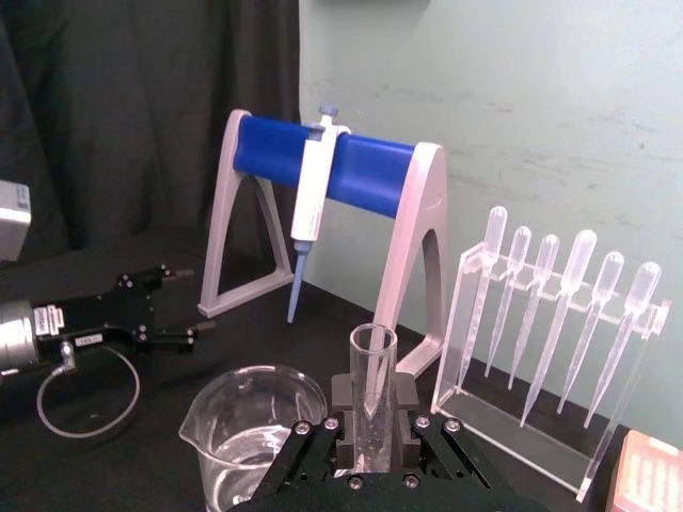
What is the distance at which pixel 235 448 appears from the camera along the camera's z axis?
13.58 inches

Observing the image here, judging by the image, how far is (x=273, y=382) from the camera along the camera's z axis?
333 mm

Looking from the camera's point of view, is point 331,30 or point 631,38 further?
point 331,30

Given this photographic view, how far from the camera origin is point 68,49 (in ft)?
2.14

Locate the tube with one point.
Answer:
[372, 357]

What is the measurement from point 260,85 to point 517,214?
0.56m

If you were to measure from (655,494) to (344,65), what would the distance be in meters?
0.82

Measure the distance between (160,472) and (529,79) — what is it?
720 mm

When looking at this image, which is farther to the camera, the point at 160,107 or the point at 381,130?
the point at 381,130

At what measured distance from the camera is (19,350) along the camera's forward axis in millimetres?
342

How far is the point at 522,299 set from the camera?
788 mm

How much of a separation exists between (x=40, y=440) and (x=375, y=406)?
1.334ft

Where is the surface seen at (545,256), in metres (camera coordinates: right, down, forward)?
(0.167, 0.000, 0.340)

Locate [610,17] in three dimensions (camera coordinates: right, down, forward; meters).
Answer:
(0.374, -0.332, 0.577)

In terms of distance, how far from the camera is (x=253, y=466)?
25.1 cm

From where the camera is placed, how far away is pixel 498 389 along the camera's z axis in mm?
488

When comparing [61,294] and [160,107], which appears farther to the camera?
[160,107]

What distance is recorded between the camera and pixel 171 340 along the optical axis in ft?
1.29
